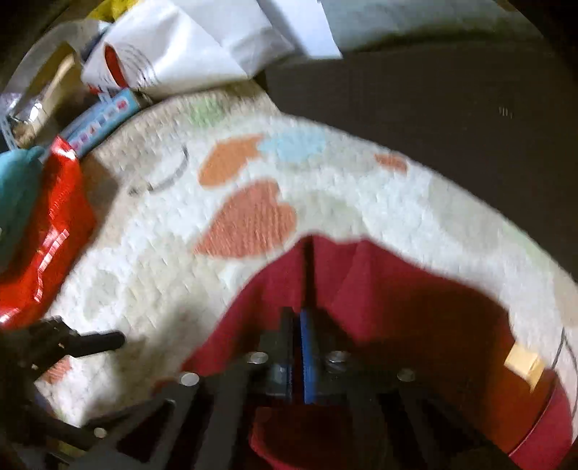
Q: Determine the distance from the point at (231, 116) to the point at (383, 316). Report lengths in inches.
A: 16
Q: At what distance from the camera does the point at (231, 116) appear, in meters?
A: 0.34
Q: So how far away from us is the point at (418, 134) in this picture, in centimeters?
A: 20
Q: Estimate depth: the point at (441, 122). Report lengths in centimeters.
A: 17
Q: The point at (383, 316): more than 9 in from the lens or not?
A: no
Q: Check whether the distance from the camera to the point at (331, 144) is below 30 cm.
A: yes
